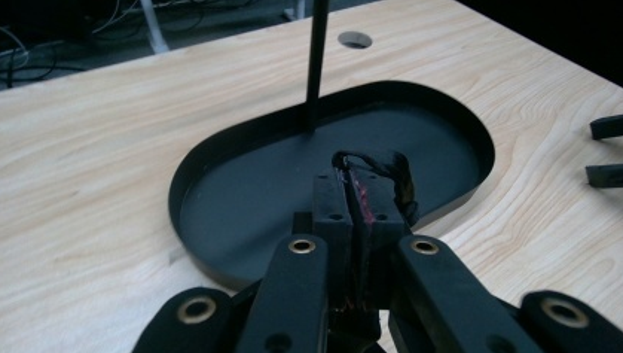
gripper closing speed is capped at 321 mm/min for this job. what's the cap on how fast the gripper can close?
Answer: 321 mm/min
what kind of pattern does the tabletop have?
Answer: it has a light wood grain with streaky lines running across it.
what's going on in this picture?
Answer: a black gripper is holding something small and dark in front of a black oval tray with a thin post, on a light wood-look table.
Let me know the depth of the spot at (75, 33). (in inches)
Answer: 50.0 inches.
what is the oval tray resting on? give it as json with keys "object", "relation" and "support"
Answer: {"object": "oval tray", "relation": "on", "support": "table"}
From where this photo was taken, how far away is the thin upright post at pixel (317, 66) (inches)?
Answer: The depth is 10.5 inches.
